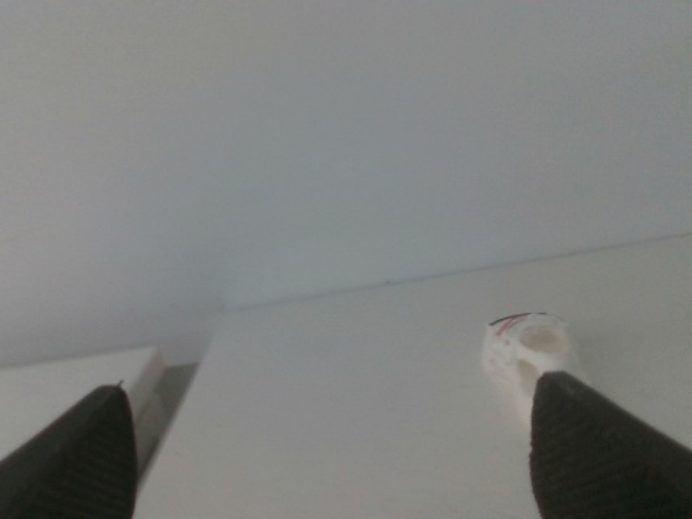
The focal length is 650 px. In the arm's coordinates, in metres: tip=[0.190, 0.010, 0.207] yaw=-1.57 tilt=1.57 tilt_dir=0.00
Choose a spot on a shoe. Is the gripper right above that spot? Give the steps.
Shoe: at (528, 351)
Going straight down, the gripper lands: below the picture
Gap right in the picture: about 0.114 m
Gap up in the picture: about 0.286 m
Picture right, in the arm's axes = (cos(yaw), sin(yaw)) = (cos(-1.57), sin(-1.57)) = (0.001, -1.000)
Picture up, in the arm's axes = (-sin(yaw), cos(yaw)) = (1.000, 0.001)
Move = gap right * picture right + gap up * picture up = 0.114 * (0.001, -1.000) + 0.286 * (1.000, 0.001) = (0.286, -0.114) m
New position = tip + move = (0.190, 0.010) + (0.286, -0.114) = (0.476, -0.104) m
Length of the move = sqrt(0.286^2 + (-0.114)^2) = 0.308 m
Lined up (within 0.02 m)? 0.308 >= 0.02, so no
